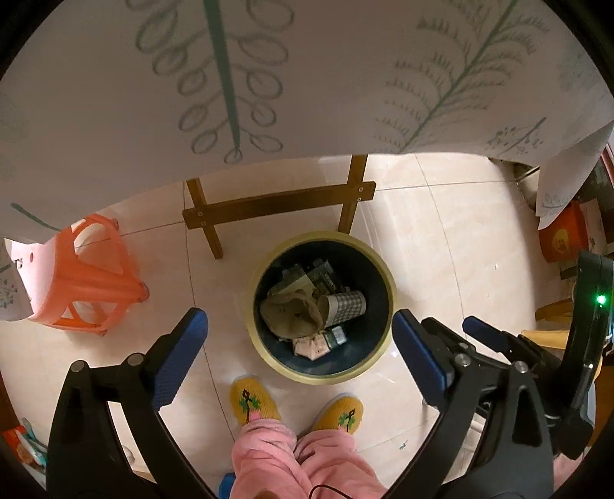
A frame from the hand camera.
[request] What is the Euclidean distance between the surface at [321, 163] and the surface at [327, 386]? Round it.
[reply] 0.65 m.
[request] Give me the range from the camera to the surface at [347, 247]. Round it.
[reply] 0.38 m.
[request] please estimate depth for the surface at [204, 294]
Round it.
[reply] 0.57 m.
